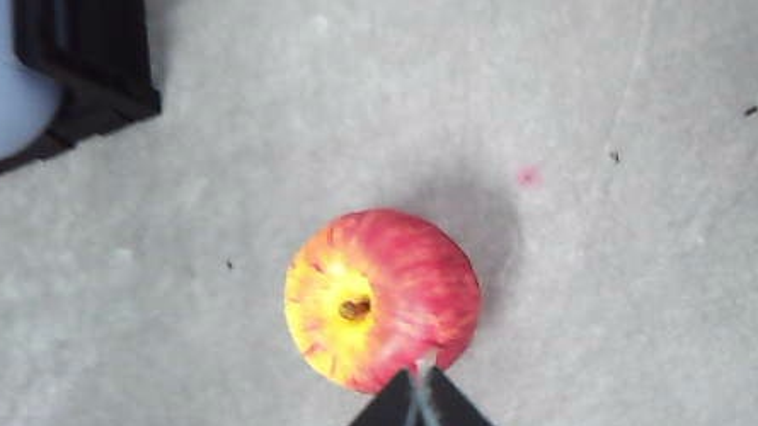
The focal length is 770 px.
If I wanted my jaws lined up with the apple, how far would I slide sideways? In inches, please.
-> 0.6 in left
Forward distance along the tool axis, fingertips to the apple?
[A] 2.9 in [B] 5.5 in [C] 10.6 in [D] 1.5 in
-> [B]
